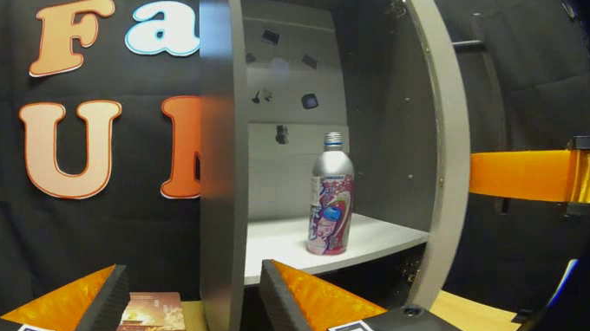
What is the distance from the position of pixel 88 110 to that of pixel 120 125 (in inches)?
3.87

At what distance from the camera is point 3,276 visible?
0.421 meters

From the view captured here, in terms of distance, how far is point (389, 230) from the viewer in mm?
511

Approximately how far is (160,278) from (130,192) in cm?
28.9

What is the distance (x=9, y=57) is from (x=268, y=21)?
2.495 ft

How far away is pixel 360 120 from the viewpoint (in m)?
0.659

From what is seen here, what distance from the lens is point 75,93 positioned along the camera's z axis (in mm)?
518

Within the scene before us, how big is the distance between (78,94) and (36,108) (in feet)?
0.428

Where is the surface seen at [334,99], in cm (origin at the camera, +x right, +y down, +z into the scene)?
(10.6, -18.0, 67.5)

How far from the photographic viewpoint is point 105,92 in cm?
55.3

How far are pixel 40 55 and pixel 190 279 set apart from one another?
0.852 meters

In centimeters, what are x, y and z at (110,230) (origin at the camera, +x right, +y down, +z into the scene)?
(-44.9, 20.3, 57.5)

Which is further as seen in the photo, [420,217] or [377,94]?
[377,94]

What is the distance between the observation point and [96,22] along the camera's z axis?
20.79 inches

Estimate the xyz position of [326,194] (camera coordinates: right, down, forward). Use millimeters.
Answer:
(47, 46, 393)

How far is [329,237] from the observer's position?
39.4 cm

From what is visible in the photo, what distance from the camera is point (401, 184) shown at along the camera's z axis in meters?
0.543

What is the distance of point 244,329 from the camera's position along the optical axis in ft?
1.446

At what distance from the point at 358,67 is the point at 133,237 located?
74.7cm

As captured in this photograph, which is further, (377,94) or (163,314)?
(377,94)
